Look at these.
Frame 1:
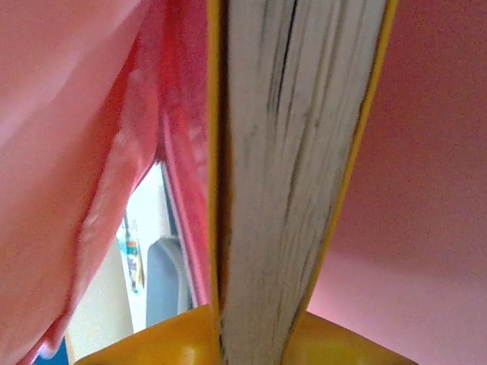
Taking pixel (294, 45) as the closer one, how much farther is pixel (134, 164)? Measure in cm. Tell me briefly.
Around 16.2 centimeters deeper.
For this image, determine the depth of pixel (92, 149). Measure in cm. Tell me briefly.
18.0 centimeters.
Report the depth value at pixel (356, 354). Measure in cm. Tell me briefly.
Approximately 7.0 centimeters.
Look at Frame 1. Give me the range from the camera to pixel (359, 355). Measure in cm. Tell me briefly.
Roughly 6.9 centimeters from the viewpoint.
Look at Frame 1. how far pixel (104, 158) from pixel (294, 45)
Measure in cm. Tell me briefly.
Somewhere around 15.9 centimeters.
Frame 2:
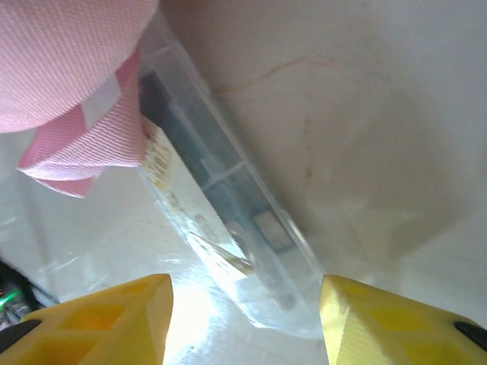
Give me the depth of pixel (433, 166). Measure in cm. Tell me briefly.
Somewhere near 7.8 centimeters.
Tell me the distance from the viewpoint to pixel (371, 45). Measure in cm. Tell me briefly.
Somewhere near 7.4 centimeters.
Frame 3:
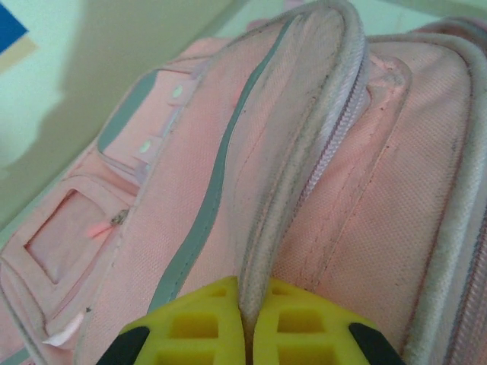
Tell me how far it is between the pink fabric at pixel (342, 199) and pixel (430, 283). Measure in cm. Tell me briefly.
Just about 3.3 centimeters.
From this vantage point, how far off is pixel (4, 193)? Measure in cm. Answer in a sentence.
It's roughly 36.3 centimeters from the lens.
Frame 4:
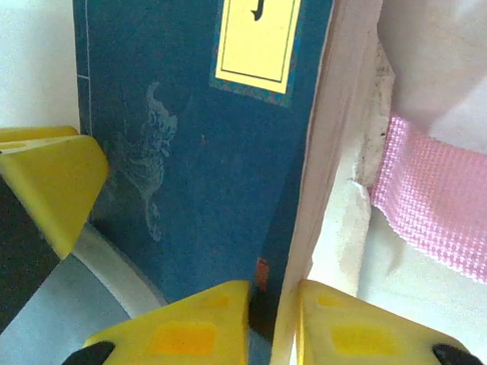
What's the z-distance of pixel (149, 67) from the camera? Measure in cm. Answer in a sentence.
The depth is 11.8 centimeters.
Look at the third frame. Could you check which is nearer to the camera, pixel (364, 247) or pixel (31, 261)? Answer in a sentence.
Pixel (364, 247) is in front.
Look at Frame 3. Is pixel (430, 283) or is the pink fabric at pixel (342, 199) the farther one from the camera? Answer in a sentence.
The more distant is the pink fabric at pixel (342, 199).
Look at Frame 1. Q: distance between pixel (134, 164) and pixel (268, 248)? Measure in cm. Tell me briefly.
Around 16.8 centimeters, point to point.
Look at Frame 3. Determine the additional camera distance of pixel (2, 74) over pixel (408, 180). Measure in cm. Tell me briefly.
20.3 centimeters farther.
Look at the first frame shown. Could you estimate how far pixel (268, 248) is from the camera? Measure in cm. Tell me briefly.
Estimated at 6.1 centimeters.
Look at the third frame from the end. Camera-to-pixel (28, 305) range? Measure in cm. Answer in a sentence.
That's 34.7 centimeters.
